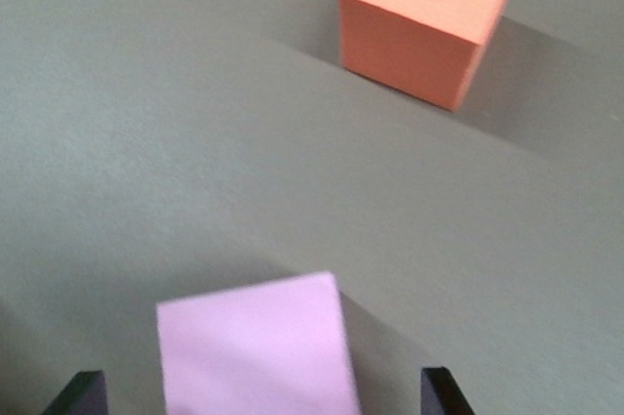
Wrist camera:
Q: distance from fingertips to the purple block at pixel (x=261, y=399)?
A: 9 mm
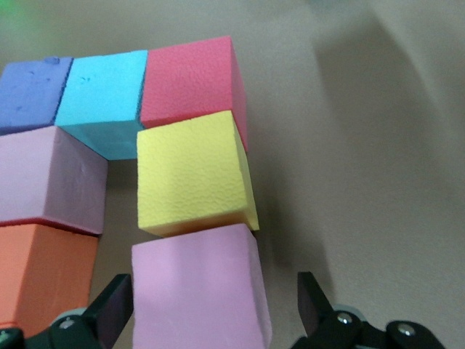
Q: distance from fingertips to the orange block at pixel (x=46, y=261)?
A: 103 mm
